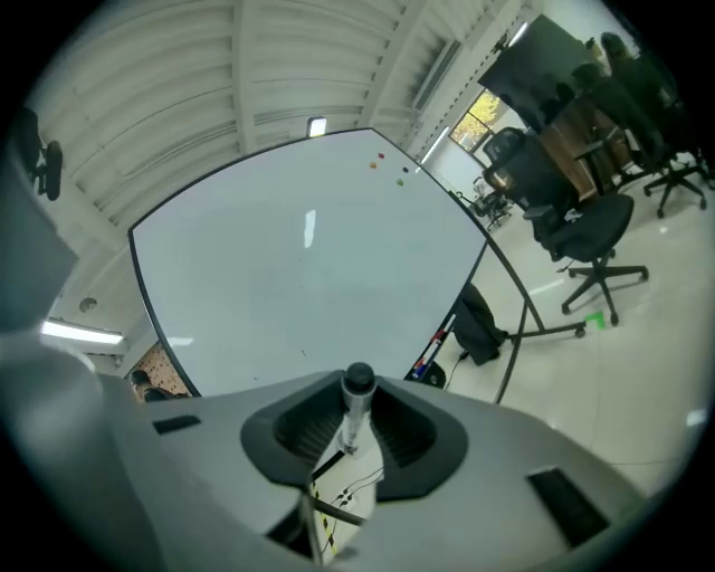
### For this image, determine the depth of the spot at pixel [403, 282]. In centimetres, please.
48.6 cm

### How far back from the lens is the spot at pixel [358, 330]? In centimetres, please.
40.4 cm

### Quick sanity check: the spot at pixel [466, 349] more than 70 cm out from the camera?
yes

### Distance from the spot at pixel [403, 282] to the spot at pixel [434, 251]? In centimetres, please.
19.2 cm

